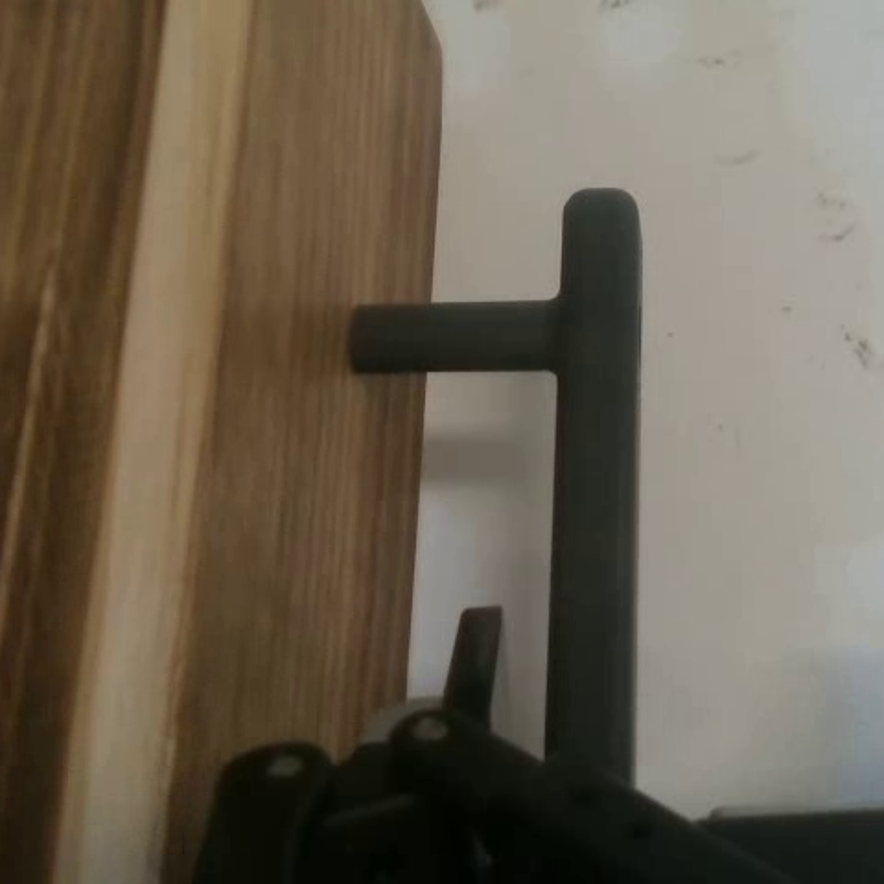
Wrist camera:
Operator: Estimate the physical length of the visible post at (453, 339) from the picture.
Robot: 4.0 centimetres
Operator: How broad is the visible post at (453, 339)?
Robot: 1.3 centimetres
Operator: Say the depth of the visible post at (453, 339).
Robot: 20.9 centimetres
